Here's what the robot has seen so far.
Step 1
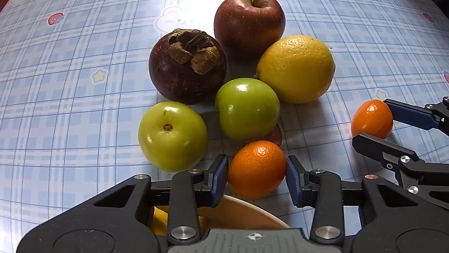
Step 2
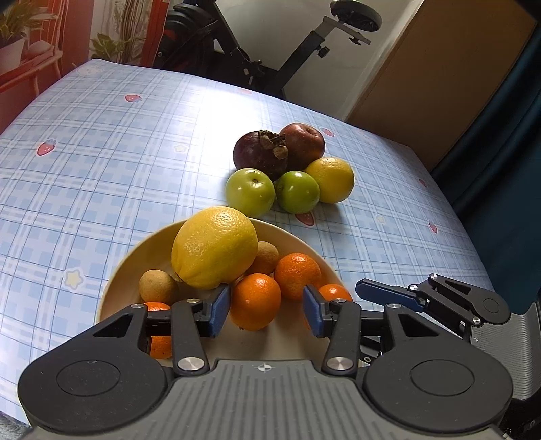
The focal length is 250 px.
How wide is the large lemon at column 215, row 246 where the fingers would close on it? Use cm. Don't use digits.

Six centimetres.

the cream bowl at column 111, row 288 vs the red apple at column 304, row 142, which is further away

The red apple.

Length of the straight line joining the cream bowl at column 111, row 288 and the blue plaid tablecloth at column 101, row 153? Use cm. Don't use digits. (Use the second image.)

Seventeen centimetres.

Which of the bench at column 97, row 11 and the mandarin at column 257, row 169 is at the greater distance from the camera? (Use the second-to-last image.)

The bench.

